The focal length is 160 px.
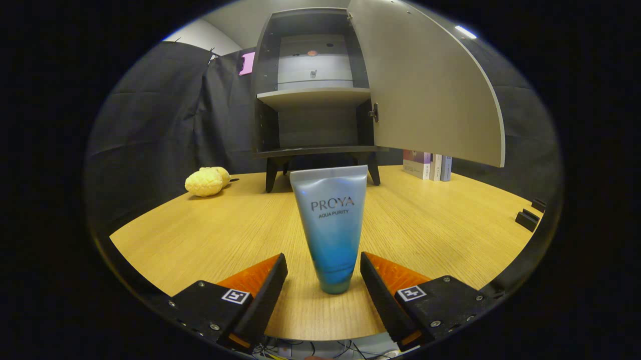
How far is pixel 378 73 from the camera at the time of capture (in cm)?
30.7

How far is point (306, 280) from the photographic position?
145 mm

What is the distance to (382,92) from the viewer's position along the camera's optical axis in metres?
0.319

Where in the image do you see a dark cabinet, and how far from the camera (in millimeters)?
(315, 94), 389 millimeters

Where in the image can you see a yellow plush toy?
[206, 181]

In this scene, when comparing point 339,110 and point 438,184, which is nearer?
point 438,184

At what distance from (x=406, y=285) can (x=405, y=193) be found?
0.371 metres

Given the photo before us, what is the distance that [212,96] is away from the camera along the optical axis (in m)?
0.757

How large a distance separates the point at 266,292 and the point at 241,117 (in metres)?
1.053

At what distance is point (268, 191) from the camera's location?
47.6 centimetres

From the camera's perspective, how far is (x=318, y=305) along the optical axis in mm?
108

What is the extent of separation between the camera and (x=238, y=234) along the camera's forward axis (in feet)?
0.771

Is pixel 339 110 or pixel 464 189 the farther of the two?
pixel 339 110

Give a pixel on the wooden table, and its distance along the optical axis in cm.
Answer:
(210, 235), 21.9 cm

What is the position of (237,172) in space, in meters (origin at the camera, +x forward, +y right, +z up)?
(0.878, -0.520, 0.094)

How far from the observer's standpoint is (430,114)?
185 mm

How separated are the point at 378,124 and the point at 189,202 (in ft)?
1.969

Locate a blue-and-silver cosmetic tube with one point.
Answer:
(331,225)

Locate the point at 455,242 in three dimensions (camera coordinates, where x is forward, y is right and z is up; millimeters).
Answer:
(175, 198, -98)

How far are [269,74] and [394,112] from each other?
1.642 ft

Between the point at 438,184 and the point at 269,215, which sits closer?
the point at 269,215
